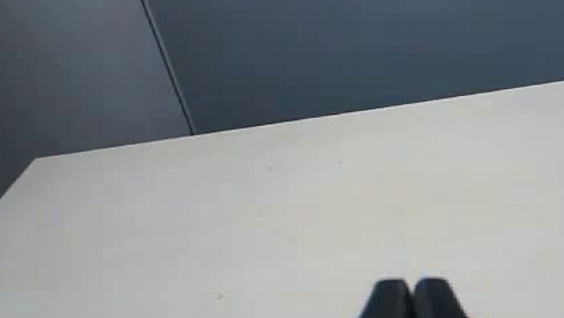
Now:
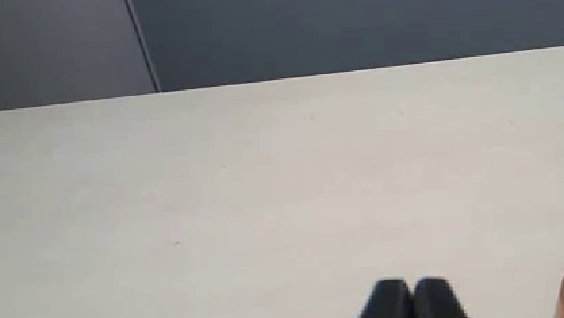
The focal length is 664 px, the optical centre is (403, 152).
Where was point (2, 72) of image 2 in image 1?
[39, 112]
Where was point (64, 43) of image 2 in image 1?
[98, 83]
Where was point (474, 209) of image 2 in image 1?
[501, 258]
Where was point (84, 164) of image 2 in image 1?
[126, 213]
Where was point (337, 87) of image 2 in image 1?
[363, 127]
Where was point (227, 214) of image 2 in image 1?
[265, 266]
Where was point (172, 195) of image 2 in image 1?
[211, 246]
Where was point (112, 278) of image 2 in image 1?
out of view
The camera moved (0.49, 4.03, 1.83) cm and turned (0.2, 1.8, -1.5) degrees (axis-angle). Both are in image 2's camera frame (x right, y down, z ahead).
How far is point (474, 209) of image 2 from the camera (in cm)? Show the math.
Match in image 1: (501, 258)
Lens distortion: small
With the camera's turn undone = (501, 258) rotated by (-0.2, -1.8, 1.5) degrees = (477, 262)
Parallax in y = 262 - 209 = 53 px
Pixels from centre = 262 - 152 = 110 px
Depth = (focal length × move down - pixels from centre × move ahead) / parallax = (664 × 4.03 - 110 × 1.83) / 53 = (2675.92 - 201.3) / 53 = 2474.62 / 53 = 46.7 cm
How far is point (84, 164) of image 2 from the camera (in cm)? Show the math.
Match in image 1: (126, 213)
Lens distortion: small
With the camera's turn undone = (126, 213) rotated by (-0.2, -1.8, 1.5) degrees = (100, 209)
Parallax in y = 209 - 164 = 45 px
Pixels from centre = 209 - 152 = 57 px
Depth = (focal length × move down - pixels from centre × move ahead) / parallax = (664 × 4.03 - 57 × 1.83) / 45 = (2675.92 - 104.31) / 45 = 2571.61 / 45 = 57.1 cm
